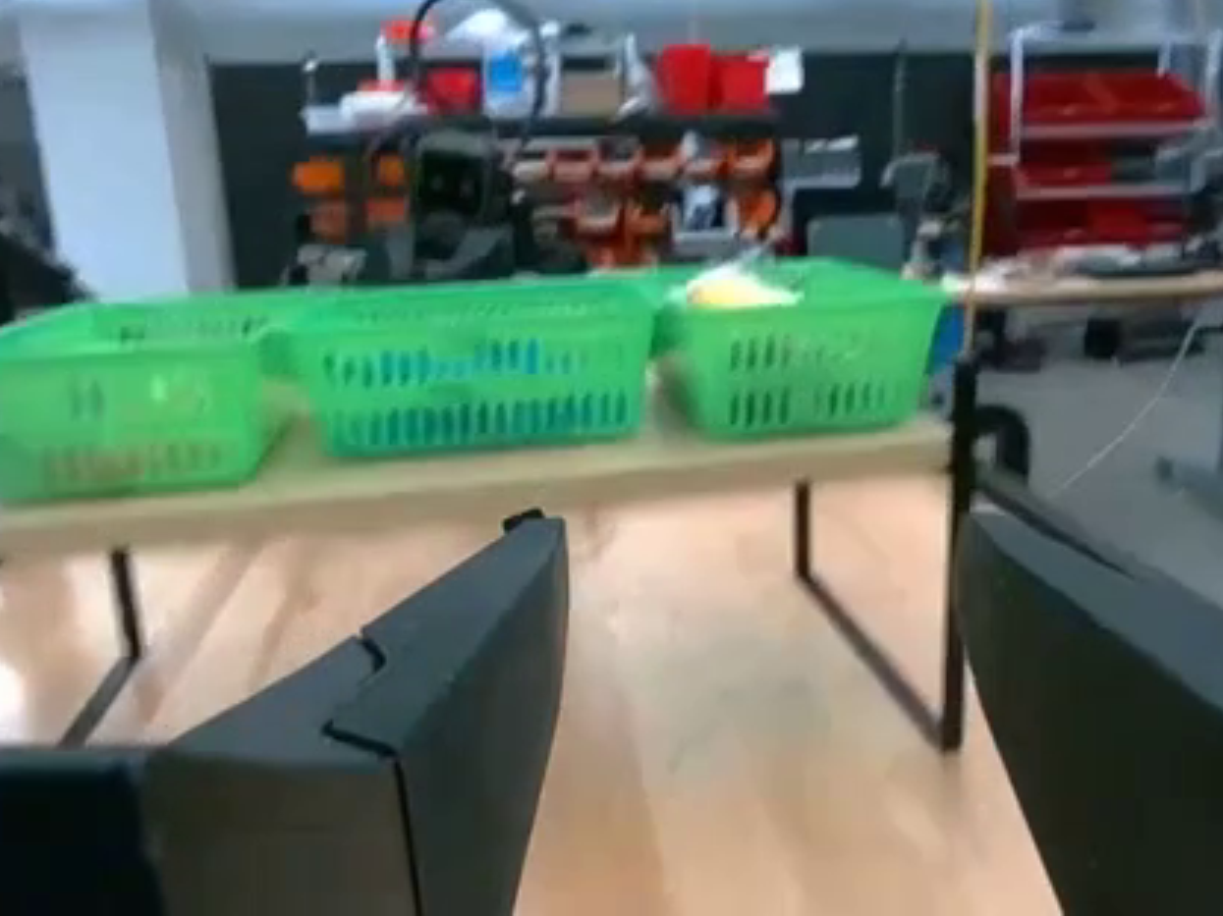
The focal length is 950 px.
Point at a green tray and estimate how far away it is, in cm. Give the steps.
Location: (464, 366)
Edges: (298, 378), (647, 353)
Span in the image = √((647 − 298)² + (378 − 353)²) = 350 px
Physical span ≈ 13.8 cm
Distance from the camera = focal length × physical span ÷ span in the image = 950 × 13.8 ÷ 350 = 37.5 cm
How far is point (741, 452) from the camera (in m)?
0.374
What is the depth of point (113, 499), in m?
0.344
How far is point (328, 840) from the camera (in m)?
0.048
